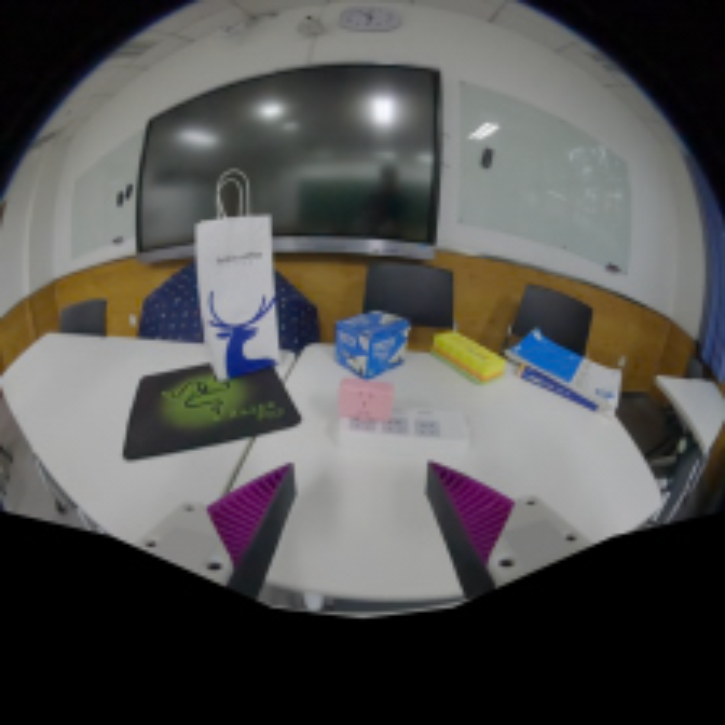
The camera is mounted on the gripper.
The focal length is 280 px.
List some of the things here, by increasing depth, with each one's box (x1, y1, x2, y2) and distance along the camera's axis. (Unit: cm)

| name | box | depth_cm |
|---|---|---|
| pink cube | [340, 379, 395, 421] | 34.6 |
| white power strip | [337, 408, 469, 453] | 36.4 |
| black green mouse pad | [123, 366, 301, 460] | 39.2 |
| white paper bag | [194, 168, 278, 379] | 40.4 |
| blue white tissue package | [337, 311, 411, 379] | 48.4 |
| yellow box | [430, 333, 505, 382] | 55.1 |
| black chair | [505, 285, 592, 356] | 118.8 |
| black chair | [362, 262, 453, 330] | 129.0 |

